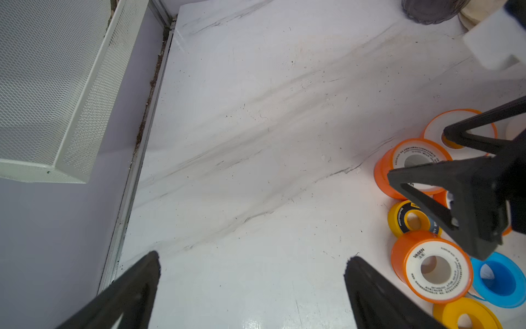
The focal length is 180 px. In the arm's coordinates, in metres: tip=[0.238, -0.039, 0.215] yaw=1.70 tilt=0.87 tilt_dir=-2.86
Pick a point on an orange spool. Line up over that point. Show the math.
Orange spool: at (430, 263)
Where the gripper would land: (281, 250)
Gap right in the picture ≈ 0.185 m
Gap up in the picture ≈ -0.012 m
Picture right, in the arm's axes = (cos(yaw), sin(yaw)) = (cos(1.70), sin(1.70)) = (-0.129, 0.992)
Picture up, in the arm's axes = (-sin(yaw), cos(yaw)) = (-0.992, -0.129)
Move = gap right · picture right + gap up · picture up = 0.185 · (-0.129, 0.992) + (-0.012) · (-0.992, -0.129) = (-0.012, 0.185) m
New position = tip + move = (0.238, -0.039) + (-0.012, 0.185) = (0.226, 0.146) m
Distance to move = √((-0.012)² + 0.185²) = 0.185 m
Lined up before moving (within 0.02 m)? 0.185 ≥ 0.02, so no
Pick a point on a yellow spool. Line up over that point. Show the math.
Yellow spool: at (408, 218)
Where the gripper would land: (281, 250)
Gap right in the picture ≈ 0.173 m
Gap up in the picture ≈ 0.039 m
Picture right, in the arm's axes = (cos(yaw), sin(yaw)) = (cos(1.70), sin(1.70)) = (-0.129, 0.992)
Picture up, in the arm's axes = (-sin(yaw), cos(yaw)) = (-0.992, -0.129)
Move = gap right · picture right + gap up · picture up = 0.173 · (-0.129, 0.992) + 0.039 · (-0.992, -0.129) = (-0.061, 0.167) m
New position = tip + move = (0.238, -0.039) + (-0.061, 0.167) = (0.177, 0.128) m
Distance to move = √((-0.061)² + 0.167²) = 0.178 m
Lined up before moving (within 0.02 m)? 0.178 ≥ 0.02, so no
